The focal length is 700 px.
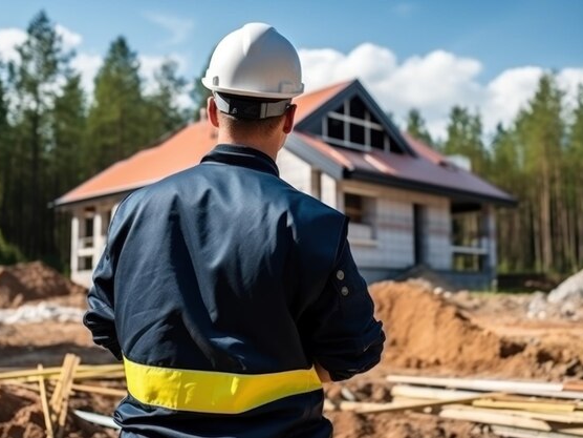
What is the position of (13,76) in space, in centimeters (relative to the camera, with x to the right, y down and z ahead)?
(-1495, -766, 3772)

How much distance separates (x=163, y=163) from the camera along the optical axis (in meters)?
22.8

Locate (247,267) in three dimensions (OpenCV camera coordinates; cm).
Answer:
(-9, 10, 150)

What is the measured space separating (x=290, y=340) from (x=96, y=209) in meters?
24.2

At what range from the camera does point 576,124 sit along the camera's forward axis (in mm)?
43950

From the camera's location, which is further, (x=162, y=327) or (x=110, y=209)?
(x=110, y=209)

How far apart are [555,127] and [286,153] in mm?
28330

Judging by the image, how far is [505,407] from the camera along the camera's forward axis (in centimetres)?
539

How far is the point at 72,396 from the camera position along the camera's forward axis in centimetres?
608

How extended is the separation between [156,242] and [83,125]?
137 feet

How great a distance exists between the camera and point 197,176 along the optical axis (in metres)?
1.65

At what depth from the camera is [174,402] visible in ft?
5.08

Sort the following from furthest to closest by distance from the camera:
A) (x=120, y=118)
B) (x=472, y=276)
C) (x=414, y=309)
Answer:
(x=120, y=118)
(x=472, y=276)
(x=414, y=309)

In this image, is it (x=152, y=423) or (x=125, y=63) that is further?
(x=125, y=63)

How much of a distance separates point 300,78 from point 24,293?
20517 mm

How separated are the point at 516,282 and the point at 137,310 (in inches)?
1274

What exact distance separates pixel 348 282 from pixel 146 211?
509 mm

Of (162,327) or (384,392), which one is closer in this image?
(162,327)

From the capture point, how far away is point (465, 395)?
579 centimetres

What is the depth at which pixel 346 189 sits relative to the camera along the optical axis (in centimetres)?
1867

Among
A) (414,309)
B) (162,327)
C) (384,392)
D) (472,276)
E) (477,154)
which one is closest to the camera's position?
(162,327)

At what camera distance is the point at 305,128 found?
1961cm

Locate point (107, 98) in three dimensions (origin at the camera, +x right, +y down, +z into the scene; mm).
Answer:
(-10432, -6836, 39845)
